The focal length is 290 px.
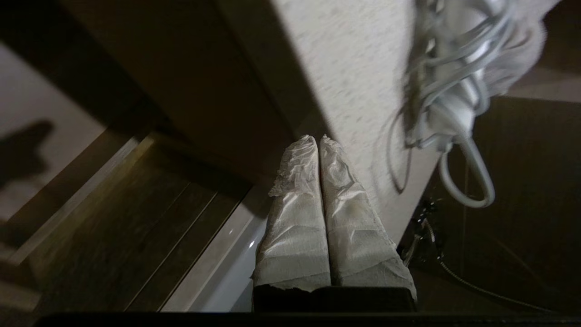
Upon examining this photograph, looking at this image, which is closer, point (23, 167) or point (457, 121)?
point (457, 121)

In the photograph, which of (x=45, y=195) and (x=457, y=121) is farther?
(x=45, y=195)

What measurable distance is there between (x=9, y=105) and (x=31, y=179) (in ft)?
0.446

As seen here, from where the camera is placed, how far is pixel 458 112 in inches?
8.03

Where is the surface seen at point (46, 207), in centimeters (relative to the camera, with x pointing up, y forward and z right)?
(-7.3, 51.6, -43.9)

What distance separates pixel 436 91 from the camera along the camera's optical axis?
7.89 inches

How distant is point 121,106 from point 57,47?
0.486 ft

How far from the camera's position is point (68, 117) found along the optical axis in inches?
22.26

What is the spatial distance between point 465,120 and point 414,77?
0.046 meters

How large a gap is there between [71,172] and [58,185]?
0.099ft

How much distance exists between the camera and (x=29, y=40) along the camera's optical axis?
1.621 ft

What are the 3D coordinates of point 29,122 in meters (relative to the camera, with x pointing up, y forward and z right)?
(0.079, 0.522, -0.474)

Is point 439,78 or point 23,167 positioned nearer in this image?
point 439,78

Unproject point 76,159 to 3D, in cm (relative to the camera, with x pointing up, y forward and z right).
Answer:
(1.4, 57.8, -43.1)

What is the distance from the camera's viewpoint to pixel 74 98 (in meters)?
0.564

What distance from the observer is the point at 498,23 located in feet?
0.555

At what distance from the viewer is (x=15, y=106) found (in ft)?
1.652

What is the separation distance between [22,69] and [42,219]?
26.0 centimetres

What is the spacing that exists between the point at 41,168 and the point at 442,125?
2.226 feet

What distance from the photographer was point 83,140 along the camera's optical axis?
591 mm

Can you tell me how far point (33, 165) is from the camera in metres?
0.541
